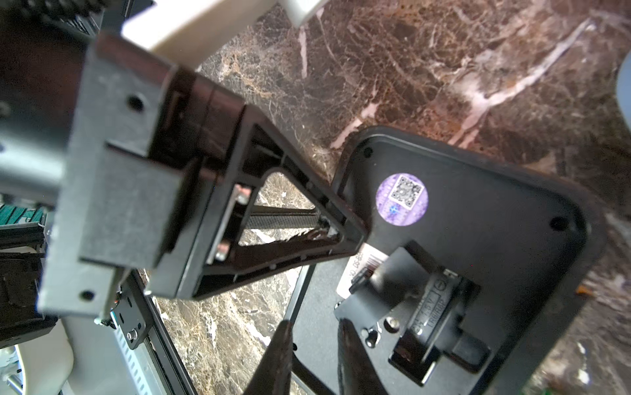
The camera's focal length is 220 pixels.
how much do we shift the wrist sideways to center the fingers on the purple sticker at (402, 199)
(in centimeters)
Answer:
4.2 right
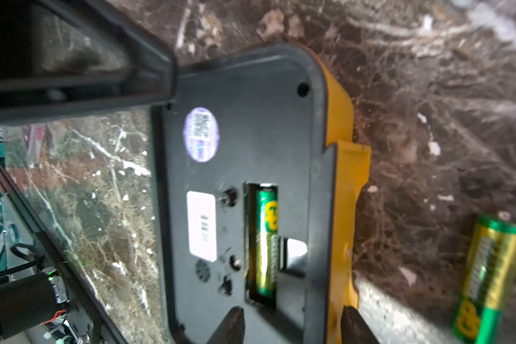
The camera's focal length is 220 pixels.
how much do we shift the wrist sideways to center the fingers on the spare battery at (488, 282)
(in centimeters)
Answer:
7.1 right
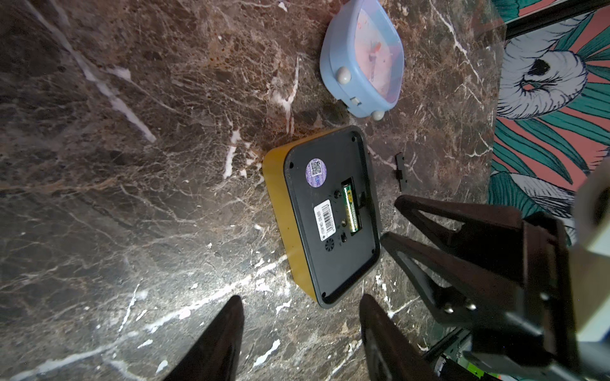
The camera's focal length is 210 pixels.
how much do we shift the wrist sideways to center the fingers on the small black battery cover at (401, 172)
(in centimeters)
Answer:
15.2 right
